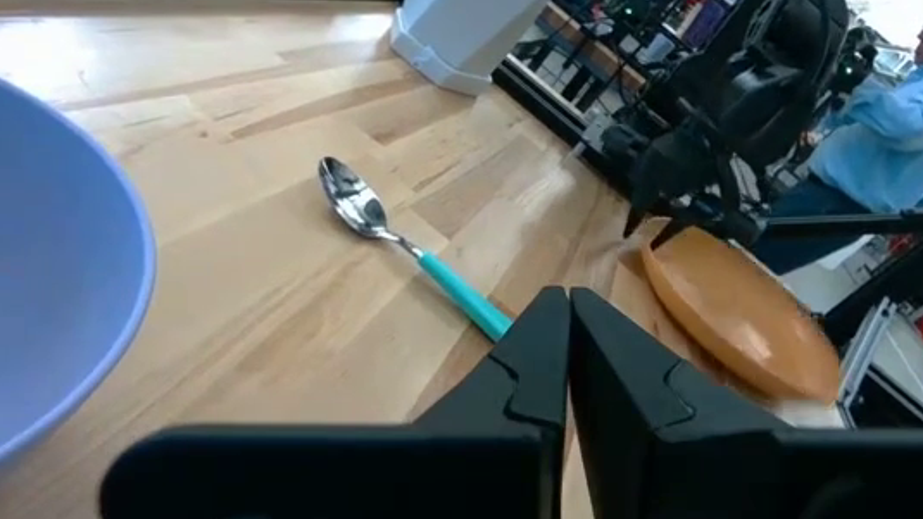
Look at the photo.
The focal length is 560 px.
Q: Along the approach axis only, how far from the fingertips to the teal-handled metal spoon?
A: roughly 23.7 cm
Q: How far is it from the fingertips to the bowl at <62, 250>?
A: roughly 16.2 cm
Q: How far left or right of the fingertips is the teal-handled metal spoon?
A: left 12.0 cm
